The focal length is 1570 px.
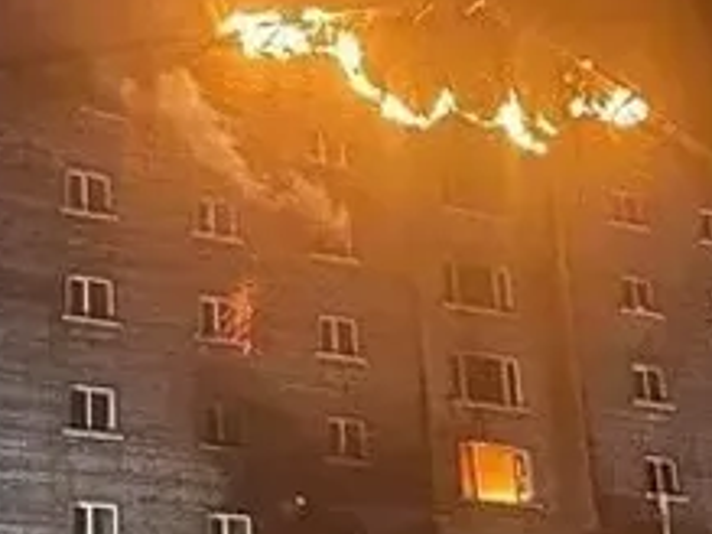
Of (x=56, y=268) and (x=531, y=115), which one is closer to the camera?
(x=56, y=268)

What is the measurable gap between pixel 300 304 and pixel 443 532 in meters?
6.37

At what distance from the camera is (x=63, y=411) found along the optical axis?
33106mm

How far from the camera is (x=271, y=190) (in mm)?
38229

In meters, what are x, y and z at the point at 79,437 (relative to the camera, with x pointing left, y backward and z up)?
(5.84, -33.01, -3.60)

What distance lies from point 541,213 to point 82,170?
42.2 feet

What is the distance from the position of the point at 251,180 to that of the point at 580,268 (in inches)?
374

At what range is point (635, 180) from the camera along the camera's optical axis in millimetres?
44270

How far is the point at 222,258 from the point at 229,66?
5.11m

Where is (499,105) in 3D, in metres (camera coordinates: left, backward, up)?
(-3.87, -43.15, 4.34)

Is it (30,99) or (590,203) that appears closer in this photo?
(30,99)

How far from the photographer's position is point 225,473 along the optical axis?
3434 centimetres

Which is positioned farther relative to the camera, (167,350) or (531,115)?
(531,115)

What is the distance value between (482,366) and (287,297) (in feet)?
18.5

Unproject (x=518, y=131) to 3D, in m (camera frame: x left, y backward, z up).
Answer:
(-4.39, -43.05, 3.63)

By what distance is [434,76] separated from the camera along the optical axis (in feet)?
139

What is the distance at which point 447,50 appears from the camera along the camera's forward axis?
140ft

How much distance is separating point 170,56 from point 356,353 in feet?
27.2

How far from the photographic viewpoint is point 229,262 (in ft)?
120

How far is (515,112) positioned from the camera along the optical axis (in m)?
43.3

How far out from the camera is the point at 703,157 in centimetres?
4571
